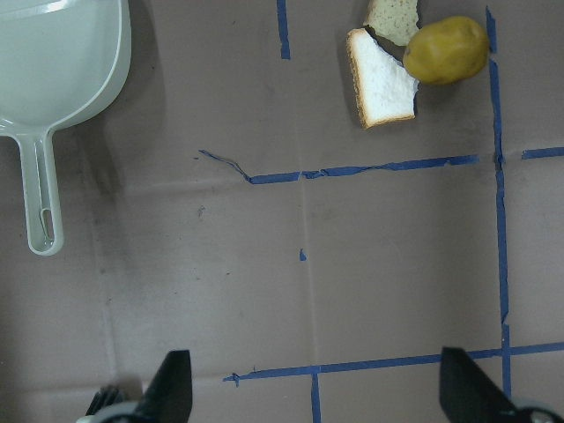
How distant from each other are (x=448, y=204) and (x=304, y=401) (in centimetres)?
29.9

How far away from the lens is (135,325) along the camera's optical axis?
0.501 metres

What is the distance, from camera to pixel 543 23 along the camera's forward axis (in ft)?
1.531

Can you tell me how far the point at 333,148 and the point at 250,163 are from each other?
99 mm

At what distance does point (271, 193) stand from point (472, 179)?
0.780 ft

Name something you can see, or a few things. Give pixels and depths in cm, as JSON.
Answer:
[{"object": "yellow-brown potato", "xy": [447, 49], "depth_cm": 41.3}, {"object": "pale green dustpan", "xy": [57, 62], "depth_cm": 47.1}]

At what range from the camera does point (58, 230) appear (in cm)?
40.2

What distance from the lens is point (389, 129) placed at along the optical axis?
0.479 metres

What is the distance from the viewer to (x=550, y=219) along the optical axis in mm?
488

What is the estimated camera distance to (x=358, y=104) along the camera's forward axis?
0.468 m

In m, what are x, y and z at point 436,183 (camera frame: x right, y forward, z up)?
(0.180, 0.484, 0.033)

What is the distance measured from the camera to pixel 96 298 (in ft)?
1.634

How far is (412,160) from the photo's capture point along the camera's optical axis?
482 mm

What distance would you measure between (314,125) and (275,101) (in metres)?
0.053

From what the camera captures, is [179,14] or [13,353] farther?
[13,353]

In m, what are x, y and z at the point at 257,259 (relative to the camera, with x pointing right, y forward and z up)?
(-0.031, 0.493, -0.058)
